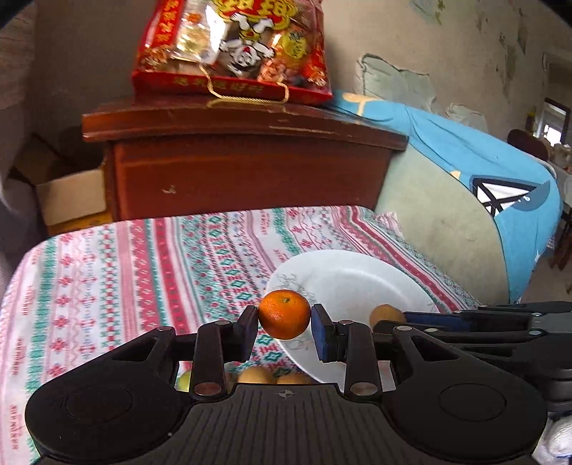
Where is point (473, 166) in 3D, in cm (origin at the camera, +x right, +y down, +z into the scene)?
(28.8, -12.4, 32.5)

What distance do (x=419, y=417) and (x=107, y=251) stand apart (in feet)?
1.060

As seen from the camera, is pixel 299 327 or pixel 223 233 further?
pixel 223 233

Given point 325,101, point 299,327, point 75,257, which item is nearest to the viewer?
point 299,327

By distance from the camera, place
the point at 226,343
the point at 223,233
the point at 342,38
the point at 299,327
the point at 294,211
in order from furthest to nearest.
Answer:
the point at 342,38 → the point at 294,211 → the point at 223,233 → the point at 299,327 → the point at 226,343

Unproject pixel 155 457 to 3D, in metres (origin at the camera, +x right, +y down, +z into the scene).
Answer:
(-0.025, 0.040, 0.034)

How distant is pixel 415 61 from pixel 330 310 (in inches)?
39.33

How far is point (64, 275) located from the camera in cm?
22.3

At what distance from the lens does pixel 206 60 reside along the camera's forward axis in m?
0.364

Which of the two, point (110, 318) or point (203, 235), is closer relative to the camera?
point (110, 318)

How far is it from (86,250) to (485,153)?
557mm

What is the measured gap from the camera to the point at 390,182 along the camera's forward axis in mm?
478

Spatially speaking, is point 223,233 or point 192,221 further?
point 223,233

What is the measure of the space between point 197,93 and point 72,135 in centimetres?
36.2

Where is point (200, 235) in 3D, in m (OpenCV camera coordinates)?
(-0.108, -0.013, 0.324)

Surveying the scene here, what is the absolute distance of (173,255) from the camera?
292 mm

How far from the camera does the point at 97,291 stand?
225 millimetres

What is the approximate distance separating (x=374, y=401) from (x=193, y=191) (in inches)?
11.79

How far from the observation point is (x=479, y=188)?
12.70 inches

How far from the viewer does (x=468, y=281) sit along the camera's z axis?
36.0cm

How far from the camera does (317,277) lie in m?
0.307

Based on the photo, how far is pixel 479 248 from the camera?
0.338 m

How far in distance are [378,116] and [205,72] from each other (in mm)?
340
